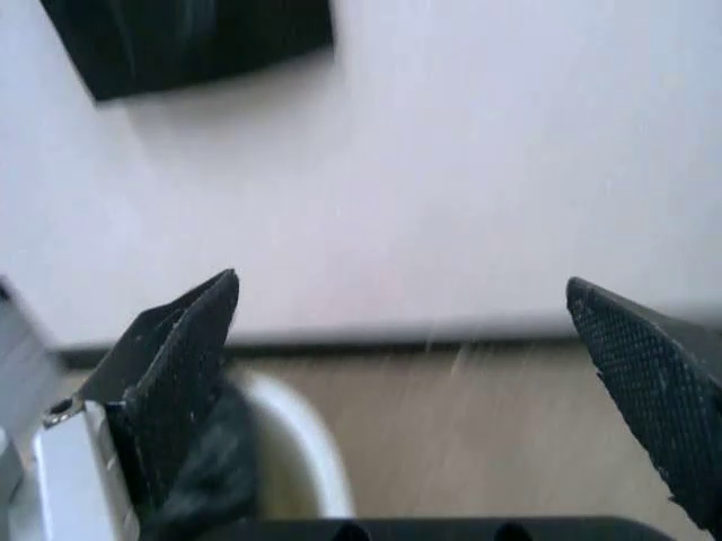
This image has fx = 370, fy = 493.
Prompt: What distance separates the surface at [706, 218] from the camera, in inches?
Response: 18.4 in or so.

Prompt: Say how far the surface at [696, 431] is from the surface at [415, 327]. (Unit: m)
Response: Around 0.551 m, point to point.

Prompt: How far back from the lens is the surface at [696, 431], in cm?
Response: The camera is 7.1 cm from the surface at [696, 431].

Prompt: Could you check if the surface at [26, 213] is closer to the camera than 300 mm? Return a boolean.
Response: False

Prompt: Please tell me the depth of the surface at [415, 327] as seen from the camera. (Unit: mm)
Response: The depth is 619 mm.

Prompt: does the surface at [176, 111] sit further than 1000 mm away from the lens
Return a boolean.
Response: False

